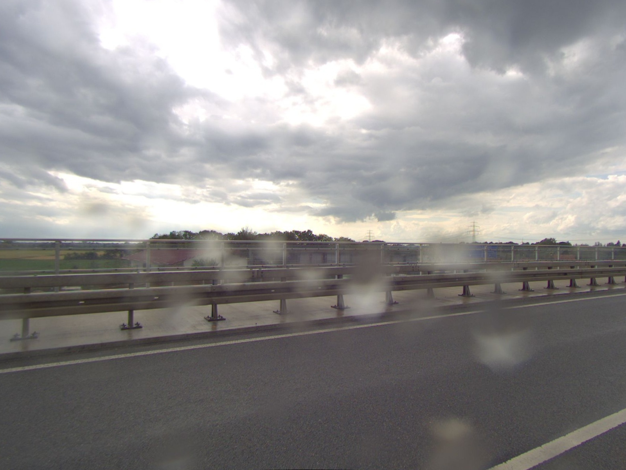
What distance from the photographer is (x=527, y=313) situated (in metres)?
7.72

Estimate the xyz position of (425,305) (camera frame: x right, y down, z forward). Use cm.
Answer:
(241, 144, 824)

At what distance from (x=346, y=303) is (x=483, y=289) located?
4.81 metres

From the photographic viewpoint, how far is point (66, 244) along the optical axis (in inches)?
328

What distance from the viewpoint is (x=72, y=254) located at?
27.3 ft

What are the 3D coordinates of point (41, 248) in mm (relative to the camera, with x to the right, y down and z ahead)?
(-5718, 274, 8074)

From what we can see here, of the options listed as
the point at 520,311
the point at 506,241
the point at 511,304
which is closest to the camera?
the point at 520,311

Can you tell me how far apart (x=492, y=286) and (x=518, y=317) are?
352cm

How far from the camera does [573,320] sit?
7.33 metres

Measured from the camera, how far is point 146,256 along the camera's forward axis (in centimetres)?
926

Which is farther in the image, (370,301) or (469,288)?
(469,288)

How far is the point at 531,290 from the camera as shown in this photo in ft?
34.9

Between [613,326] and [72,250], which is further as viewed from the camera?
[72,250]

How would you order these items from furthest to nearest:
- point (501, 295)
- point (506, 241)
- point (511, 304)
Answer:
point (506, 241), point (501, 295), point (511, 304)

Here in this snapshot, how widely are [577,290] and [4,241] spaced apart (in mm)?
14614

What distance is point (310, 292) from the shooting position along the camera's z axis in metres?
7.33

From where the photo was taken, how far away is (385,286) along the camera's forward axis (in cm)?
825

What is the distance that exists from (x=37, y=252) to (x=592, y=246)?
2375 centimetres

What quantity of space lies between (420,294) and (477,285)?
3.15 meters

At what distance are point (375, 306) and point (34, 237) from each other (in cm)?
721

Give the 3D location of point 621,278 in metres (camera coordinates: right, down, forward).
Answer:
(11.50, 1.56, 14.39)

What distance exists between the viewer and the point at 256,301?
8.13 m

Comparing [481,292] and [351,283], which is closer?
[351,283]
